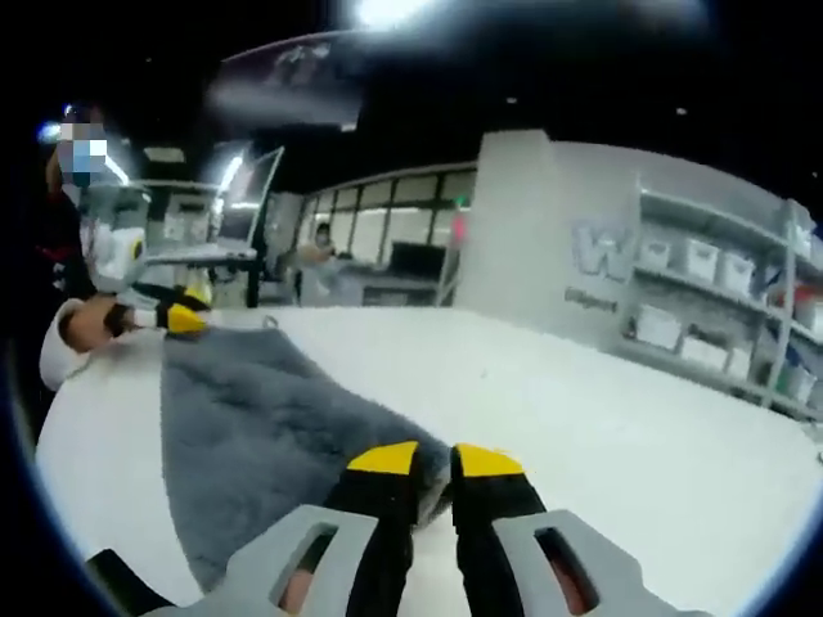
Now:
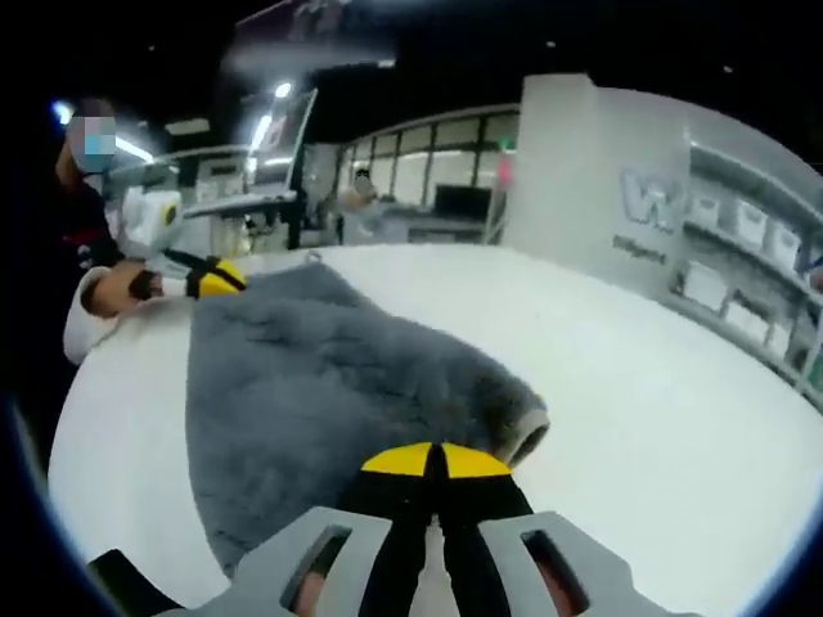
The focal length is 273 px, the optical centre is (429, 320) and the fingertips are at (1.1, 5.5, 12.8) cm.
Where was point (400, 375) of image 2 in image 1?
[341, 439]
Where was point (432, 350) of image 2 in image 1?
[370, 419]
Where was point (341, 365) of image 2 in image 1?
[295, 429]
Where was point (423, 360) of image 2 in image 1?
[362, 427]
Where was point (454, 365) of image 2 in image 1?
[381, 433]
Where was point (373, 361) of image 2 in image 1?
[322, 426]
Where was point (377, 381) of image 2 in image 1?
[324, 442]
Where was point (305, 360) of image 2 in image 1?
[262, 425]
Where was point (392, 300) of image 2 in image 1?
[341, 366]
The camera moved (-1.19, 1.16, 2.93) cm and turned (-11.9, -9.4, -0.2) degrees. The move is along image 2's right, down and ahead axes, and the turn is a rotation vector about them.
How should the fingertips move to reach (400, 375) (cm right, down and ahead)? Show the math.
In image 1: (341, 439)
Lens distortion: small
Corrected for the turn = (341, 439) rotated by (11.9, 9.4, 0.2) degrees = (392, 373)
Parallax in x = 392 - 400 = -8 px, too small to triangulate
Estimated depth: about 14.4 cm
Right of the camera = (x - centre x) * depth / focal length = (400 - 429) * 14.4 / 273 = -1.5 cm
Down from the camera = (y - centre y) * depth / focal length = (375 - 320) * 14.4 / 273 = 2.9 cm
From the fingertips = (right, down, depth) - fingertips = (-1.5, 2.9, 14.4) - (1.1, 5.5, 12.8) = (-2.6, -2.6, 1.6) cm
Would the fingertips close on that exact spot? no
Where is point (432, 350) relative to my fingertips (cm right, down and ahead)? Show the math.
In image 1: (370, 419)
Lens distortion: too large to triangulate
Estimated depth: about 14.9 cm
Right of the camera = (x - centre x) * depth / focal length = (432 - 429) * 14.9 / 273 = 0.2 cm
Down from the camera = (y - centre y) * depth / focal length = (350 - 320) * 14.9 / 273 = 1.6 cm
From the fingertips = (right, down, depth) - fingertips = (0.2, 1.6, 14.9) - (1.1, 5.5, 12.8) = (-0.9, -3.9, 2.1) cm
Would the fingertips close on that exact spot? no
